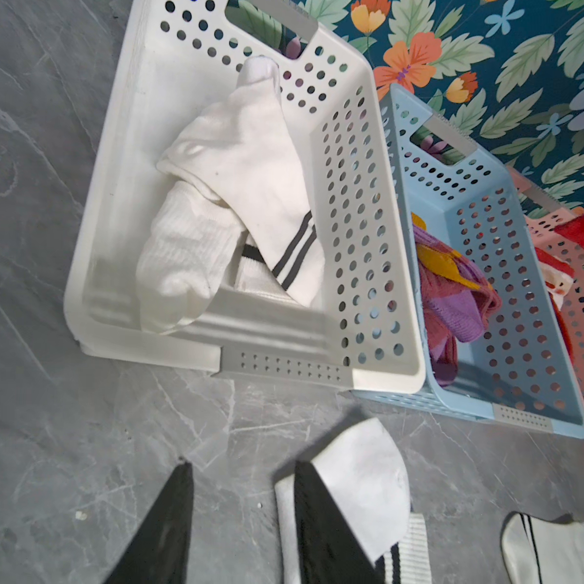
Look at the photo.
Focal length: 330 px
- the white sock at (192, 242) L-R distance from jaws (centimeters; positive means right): -3.8
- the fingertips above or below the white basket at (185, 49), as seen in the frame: below
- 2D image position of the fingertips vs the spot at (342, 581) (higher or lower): higher
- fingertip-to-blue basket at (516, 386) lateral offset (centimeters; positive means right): +27.7
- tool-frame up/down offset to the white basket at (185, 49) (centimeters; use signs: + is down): -13.9
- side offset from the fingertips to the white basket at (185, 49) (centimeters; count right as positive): -5.8
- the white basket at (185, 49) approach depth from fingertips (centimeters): 29.5
